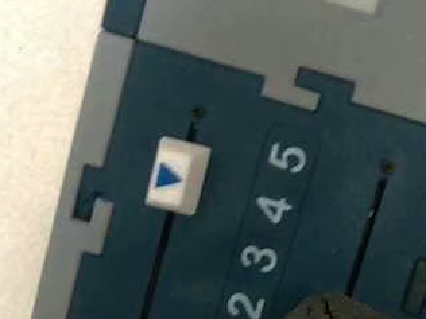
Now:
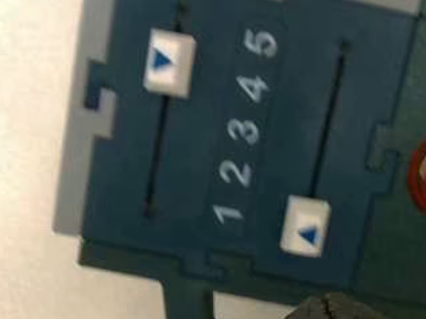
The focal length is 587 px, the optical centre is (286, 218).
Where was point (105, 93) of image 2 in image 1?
[100, 202]
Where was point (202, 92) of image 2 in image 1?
[214, 210]
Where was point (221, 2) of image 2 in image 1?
[245, 108]
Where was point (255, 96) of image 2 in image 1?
[276, 219]
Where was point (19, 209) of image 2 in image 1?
out of view
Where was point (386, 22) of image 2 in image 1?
out of view
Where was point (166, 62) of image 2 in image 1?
[173, 178]
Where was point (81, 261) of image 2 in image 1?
out of view
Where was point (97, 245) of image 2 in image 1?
out of view
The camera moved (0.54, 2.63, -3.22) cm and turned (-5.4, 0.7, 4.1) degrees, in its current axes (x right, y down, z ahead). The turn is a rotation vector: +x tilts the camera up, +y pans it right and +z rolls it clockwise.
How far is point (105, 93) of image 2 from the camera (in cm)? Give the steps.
Same point in image 1: (100, 202)
Lens distortion: small
Without the rotation = (100, 202) rotated by (5.4, -0.7, -4.1) degrees = (88, 160)
Disparity in y = 160 - 93 = 67 px
Pixels from centre = 160 - 218 = -58 px
Depth = (focal length * move down - pixels from centre * move ahead) / disparity = (587 * 2.63 - (-58) * (-3.22)) / 67 = (1543.81 - 186.76) / 67 = 1357.05 / 67 = 20.3 cm
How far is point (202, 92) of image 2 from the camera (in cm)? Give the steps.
Same point in image 1: (214, 210)
Lens distortion: small
Without the rotation = (214, 210) rotated by (5.4, -0.7, -4.1) degrees = (204, 160)
Disparity in y = 160 - 92 = 68 px
Pixels from centre = 160 - 218 = -58 px
Depth = (focal length * move down - pixels from centre * move ahead) / disparity = (587 * 2.63 - (-58) * (-3.22)) / 68 = (1543.81 - 186.76) / 68 = 1357.05 / 68 = 20.0 cm
